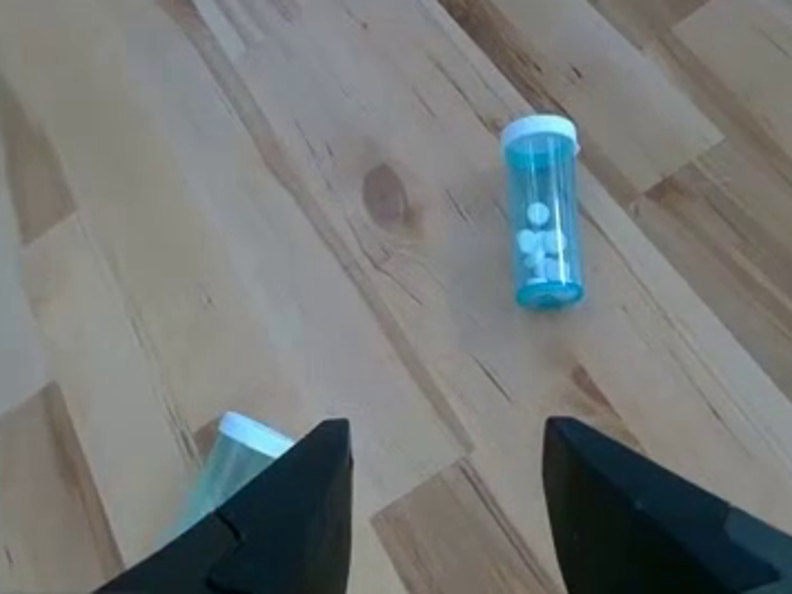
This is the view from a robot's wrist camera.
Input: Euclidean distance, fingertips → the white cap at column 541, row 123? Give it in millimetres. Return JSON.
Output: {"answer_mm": 164}
